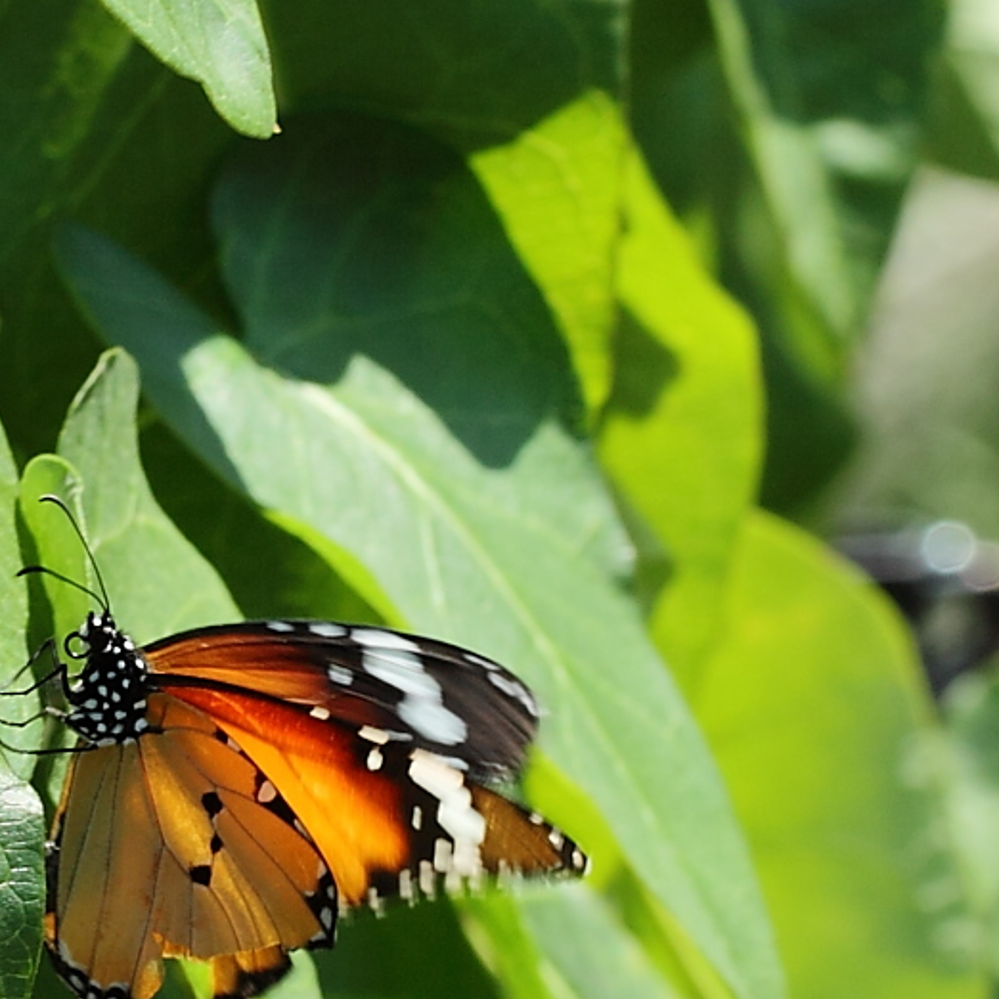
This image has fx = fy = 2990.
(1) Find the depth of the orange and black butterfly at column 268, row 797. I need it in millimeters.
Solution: approximately 267 millimeters
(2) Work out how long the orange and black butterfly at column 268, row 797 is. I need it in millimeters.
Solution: approximately 44 millimeters
